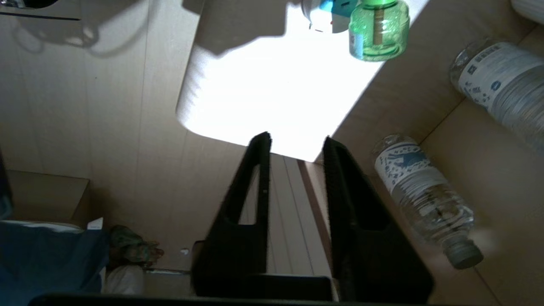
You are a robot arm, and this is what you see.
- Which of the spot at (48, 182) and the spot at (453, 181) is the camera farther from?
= spot at (48, 182)
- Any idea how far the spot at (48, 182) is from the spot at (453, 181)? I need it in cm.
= 158.9
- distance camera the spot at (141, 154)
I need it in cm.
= 130.4
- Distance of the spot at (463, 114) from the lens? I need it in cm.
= 39.8
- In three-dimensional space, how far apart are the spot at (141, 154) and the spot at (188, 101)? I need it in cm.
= 109.1
